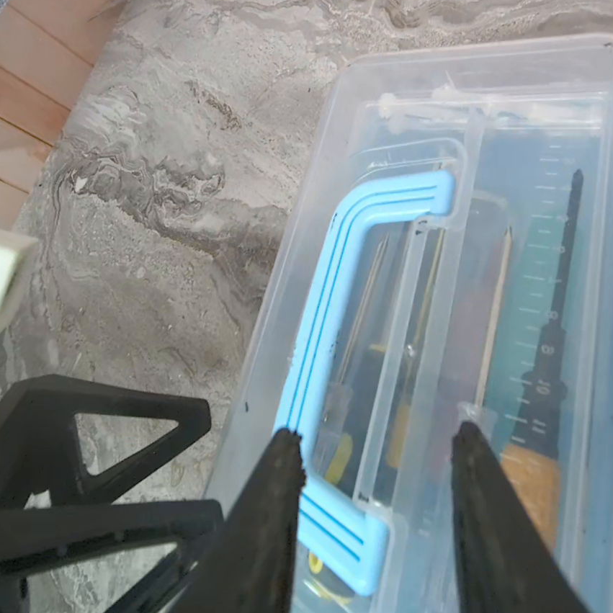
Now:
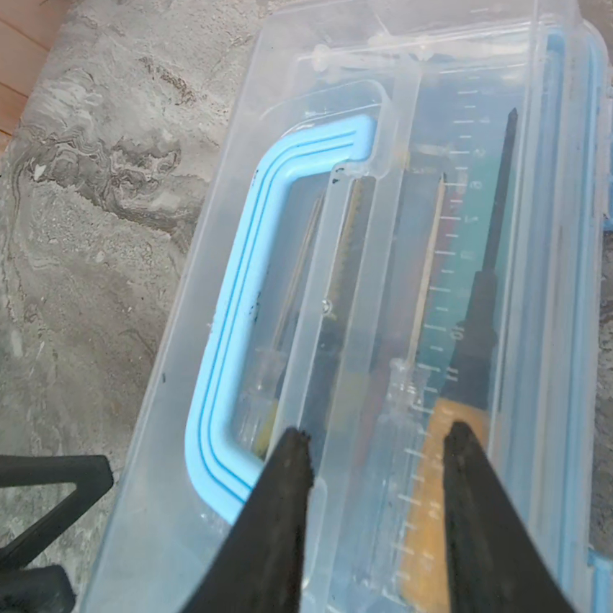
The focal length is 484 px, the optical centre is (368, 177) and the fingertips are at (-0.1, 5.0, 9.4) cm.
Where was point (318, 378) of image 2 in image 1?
[395, 418]
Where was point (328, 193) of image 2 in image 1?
[411, 243]
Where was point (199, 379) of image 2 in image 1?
[280, 411]
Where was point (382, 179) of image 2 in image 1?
[454, 231]
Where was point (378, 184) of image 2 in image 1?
[448, 235]
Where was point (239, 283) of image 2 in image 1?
[319, 321]
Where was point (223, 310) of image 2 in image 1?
[303, 345]
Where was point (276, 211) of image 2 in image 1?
[355, 254]
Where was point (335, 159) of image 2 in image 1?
[416, 210]
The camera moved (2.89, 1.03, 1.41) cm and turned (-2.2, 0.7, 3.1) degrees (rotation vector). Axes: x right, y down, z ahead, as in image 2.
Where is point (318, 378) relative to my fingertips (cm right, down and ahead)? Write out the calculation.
In image 1: (395, 418)
Lens distortion: small
Corrected for the turn = (395, 418) rotated by (2.2, -0.7, -3.1) degrees = (401, 393)
Shift in x = 401 − 318 = 83 px
Pixels from centre = 401 − 368 = 33 px
Depth = (focal length × move right − pixels from centre × move ahead) ÷ shift = (484 × 2.89 − 33 × 1.41) ÷ 83 = (1398.76 − 46.53) ÷ 83 = 1352.23 ÷ 83 = 16.3 cm
Right of the camera ≈ -1.7 cm
Down from the camera ≈ 6.4 cm
From the fingertips = (right, down, depth) − fingertips = (-1.7, 6.4, 16.3) − (-0.1, 5.0, 9.4) = (-1.6, 1.4, 6.9) cm
Would the fingertips close on that exact spot? no
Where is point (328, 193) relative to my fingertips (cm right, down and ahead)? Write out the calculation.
In image 1: (411, 243)
Lens distortion: small
Corrected for the turn = (411, 243) rotated by (2.2, -0.7, -3.1) degrees = (408, 222)
Shift in x = 408 − 328 = 80 px
Pixels from centre = 408 − 368 = 40 px
Depth = (focal length × move right − pixels from centre × move ahead) ÷ shift = (484 × 2.89 − 40 × 1.41) ÷ 80 = (1398.76 − 56.4) ÷ 80 = 1342.36 ÷ 80 = 16.8 cm
Right of the camera = (x − centre x) × depth ÷ focal length = (328 − 368) × 16.8 ÷ 484 = -1.4 cm
Down from the camera = (y − centre y) × depth ÷ focal length = (193 − 177) × 16.8 ÷ 484 = 0.6 cm
From the fingertips = (right, down, depth) − fingertips = (-1.4, 0.6, 16.8) − (-0.1, 5.0, 9.4) = (-1.3, -4.4, 7.4) cm
Would the fingertips close on that exact spot? no
